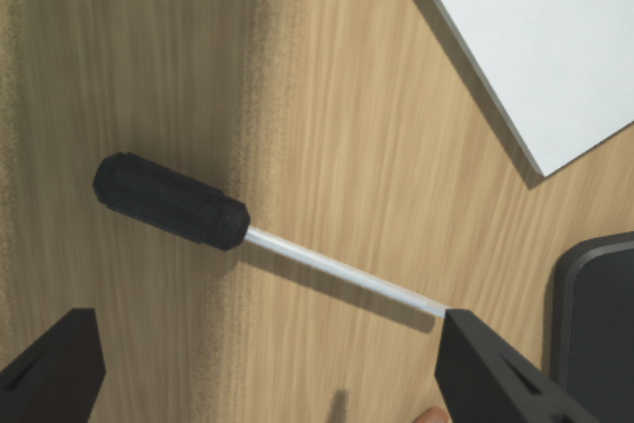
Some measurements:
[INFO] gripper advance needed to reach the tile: 4.8 cm
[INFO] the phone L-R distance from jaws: 11.2 cm right
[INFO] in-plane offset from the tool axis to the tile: 6.8 cm right; 6.4 cm up
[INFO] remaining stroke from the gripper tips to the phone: 4.6 cm
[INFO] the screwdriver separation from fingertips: 3.9 cm
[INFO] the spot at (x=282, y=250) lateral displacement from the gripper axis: 0.4 cm right
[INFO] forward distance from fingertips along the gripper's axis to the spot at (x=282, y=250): 4.0 cm
